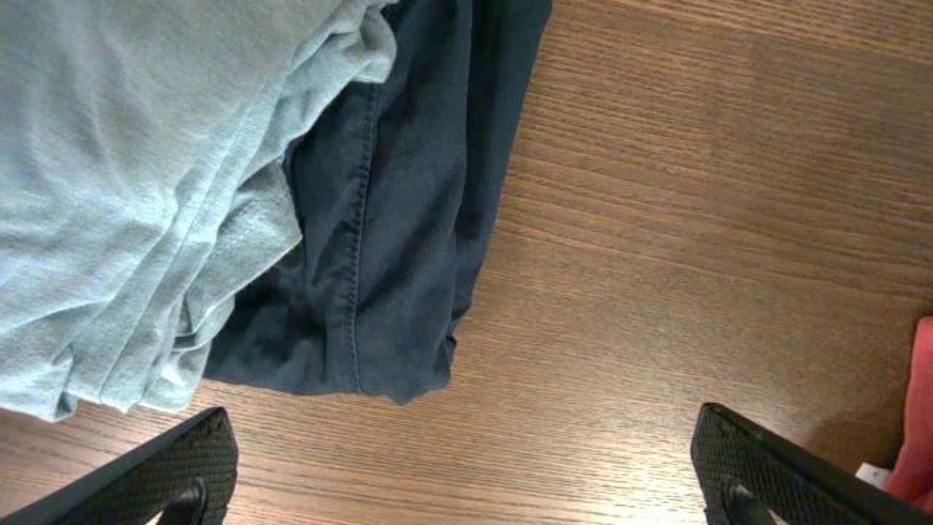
Operator: To centre the cloth at (164, 94), which direction would be productive to pan, left or right?
Robot: Left.
Operator: If you guide a person sharing the camera's view toward the cloth at (164, 94) by clock directions, with 12 straight ahead, is it closer to 9 o'clock or 3 o'clock?
Robot: 9 o'clock.
